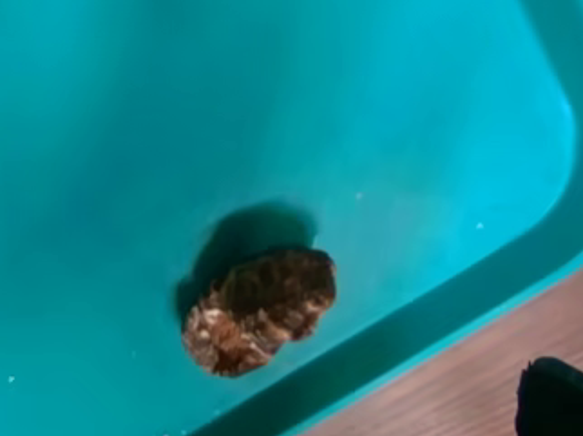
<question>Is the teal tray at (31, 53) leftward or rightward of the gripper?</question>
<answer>left</answer>
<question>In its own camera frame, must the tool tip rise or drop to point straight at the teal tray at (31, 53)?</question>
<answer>up</answer>
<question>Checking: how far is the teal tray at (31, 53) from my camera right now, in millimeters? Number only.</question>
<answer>183</answer>
